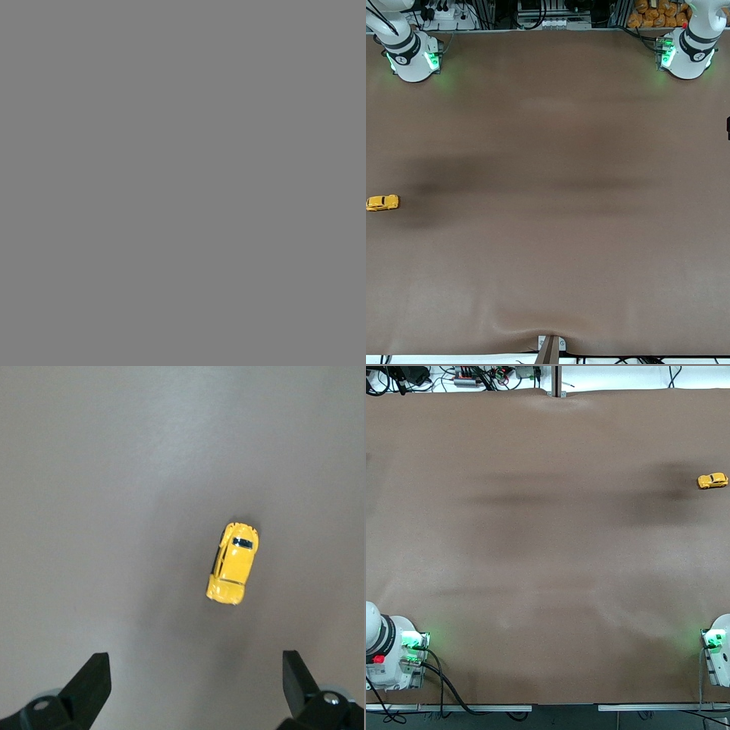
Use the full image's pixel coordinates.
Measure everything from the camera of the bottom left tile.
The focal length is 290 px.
Work out how far left or right the car at pixel (233, 562) is from the claw. I need it in inches.
1.3 inches to the right
remaining end effector advance to the car at pixel (233, 562)? I need it in inches.
8.1 inches
From the gripper's perspective, how far above or below its aim is the car at pixel (233, 562)? I need it in inches.
0.7 inches up
